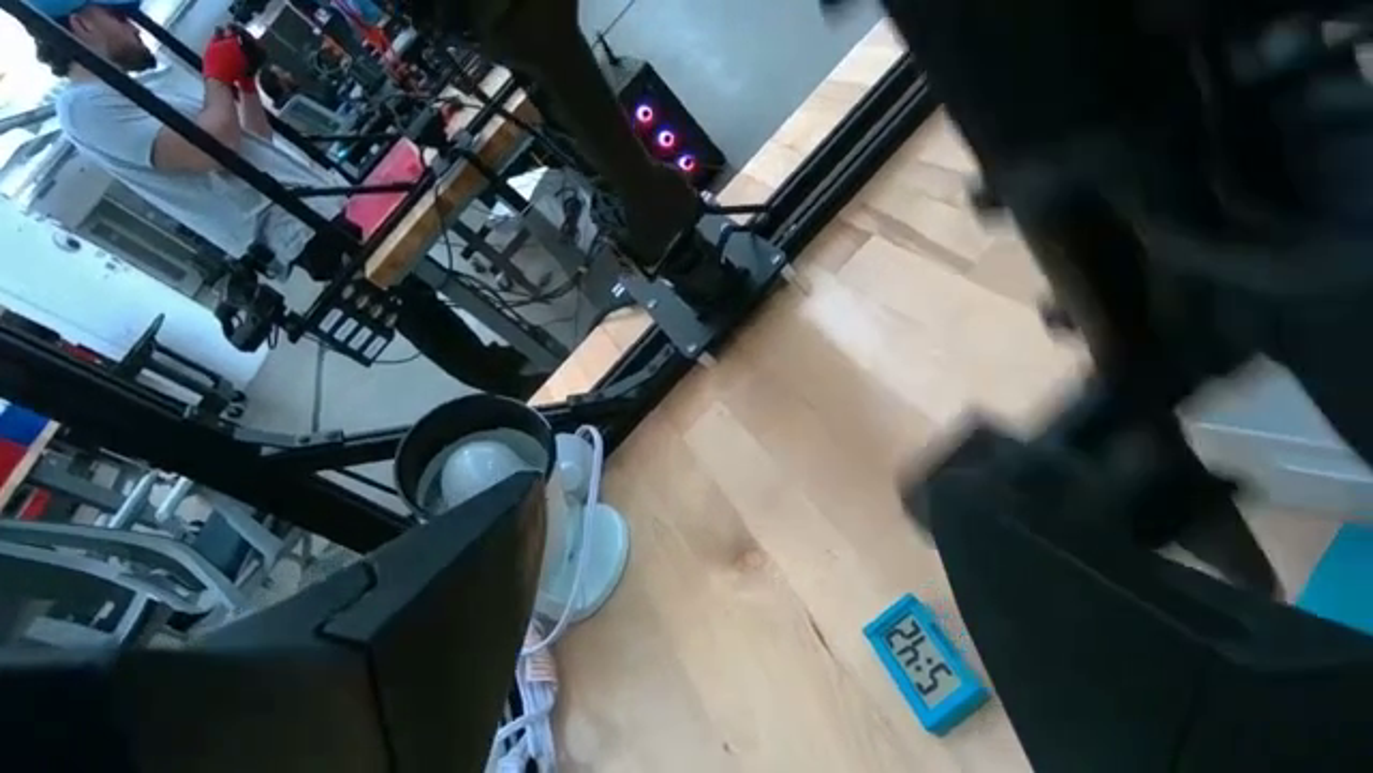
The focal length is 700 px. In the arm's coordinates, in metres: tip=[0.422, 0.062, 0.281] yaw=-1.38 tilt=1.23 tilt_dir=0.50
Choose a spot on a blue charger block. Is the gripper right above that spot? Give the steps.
Blue charger block: at (1337, 598)
Spot straight below the gripper: below the picture
Error right in the picture: about 0.081 m
Error up in the picture: about 0.064 m
Picture right, in the arm's axes = (cos(yaw), sin(yaw)) = (cos(-1.38), sin(-1.38)) = (0.190, -0.982)
Picture up, in the arm's axes = (-sin(yaw), cos(yaw)) = (0.982, 0.190)
Move = error right * picture right + error up * picture up = 0.081 * (0.190, -0.982) + 0.064 * (0.982, 0.190) = (0.078, -0.067) m
Goal = tip + move = (0.422, 0.062) + (0.078, -0.067) = (0.500, -0.005) m
Length of the move = sqrt(0.078^2 + (-0.067)^2) = 0.103 m
Lined up (within 0.02 m)? 0.103 >= 0.02, so no
